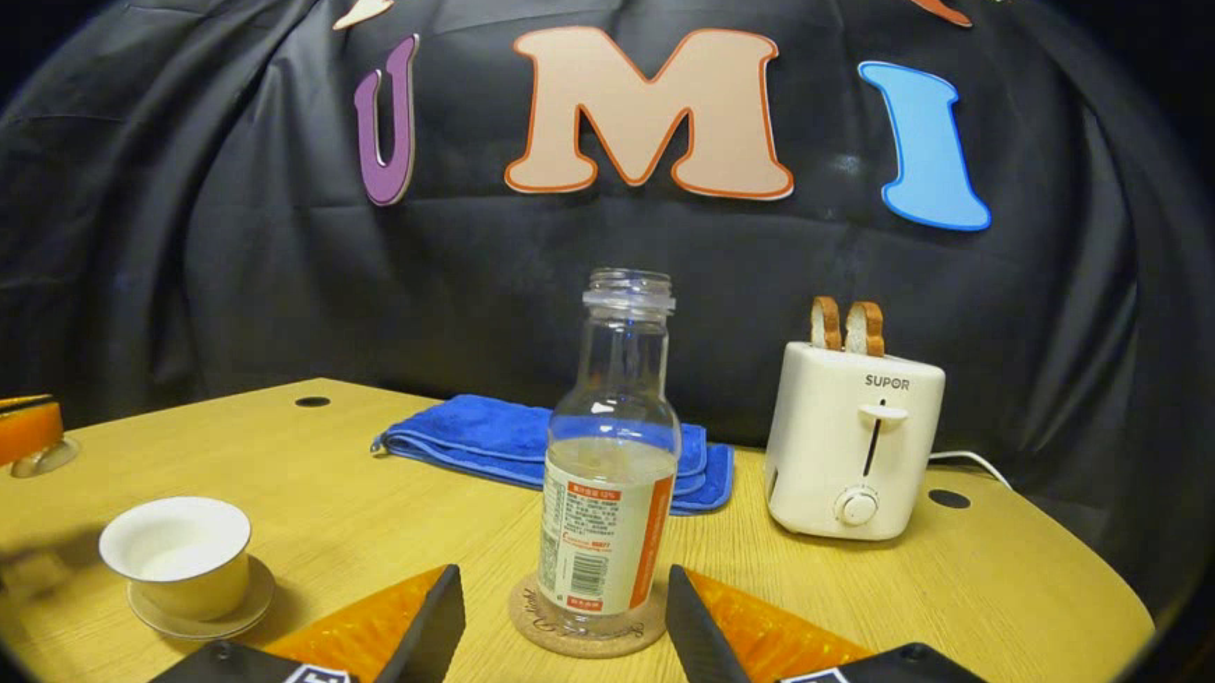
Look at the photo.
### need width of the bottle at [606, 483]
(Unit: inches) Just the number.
2.1

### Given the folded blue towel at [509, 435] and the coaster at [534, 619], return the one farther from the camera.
folded blue towel

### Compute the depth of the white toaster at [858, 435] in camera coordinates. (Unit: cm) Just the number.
27.6

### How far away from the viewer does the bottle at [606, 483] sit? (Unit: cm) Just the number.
17.1

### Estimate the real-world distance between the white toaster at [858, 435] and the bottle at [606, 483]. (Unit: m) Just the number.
0.218

